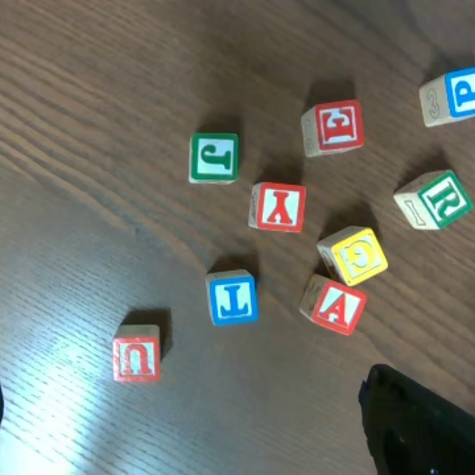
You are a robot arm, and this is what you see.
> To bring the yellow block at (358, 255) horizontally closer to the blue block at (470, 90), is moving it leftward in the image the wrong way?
Yes
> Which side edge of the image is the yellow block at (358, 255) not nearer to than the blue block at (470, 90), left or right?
Right
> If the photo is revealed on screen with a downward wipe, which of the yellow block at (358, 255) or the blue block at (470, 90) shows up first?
The blue block
